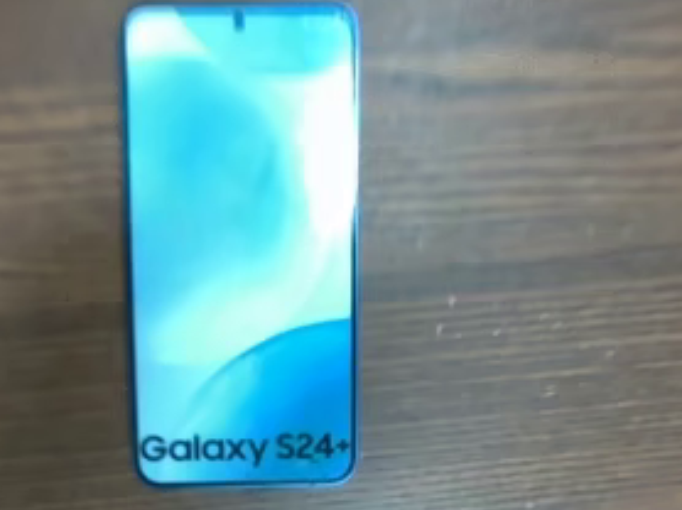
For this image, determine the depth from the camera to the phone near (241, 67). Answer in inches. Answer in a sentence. The camera is separated from the phone near (241, 67) by 10.1 inches.
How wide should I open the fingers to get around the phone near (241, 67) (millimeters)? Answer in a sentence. From the image, the width of the phone near (241, 67) is estimated at 75 millimeters.
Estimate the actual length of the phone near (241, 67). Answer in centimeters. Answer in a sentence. A ruler laid along the phone near (241, 67) would read about 15.8 centimeters.
